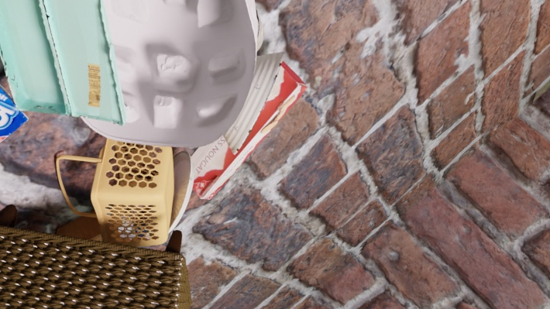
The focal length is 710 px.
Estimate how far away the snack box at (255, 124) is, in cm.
123.3
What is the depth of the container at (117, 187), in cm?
107.3
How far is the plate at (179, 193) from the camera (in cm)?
118.1
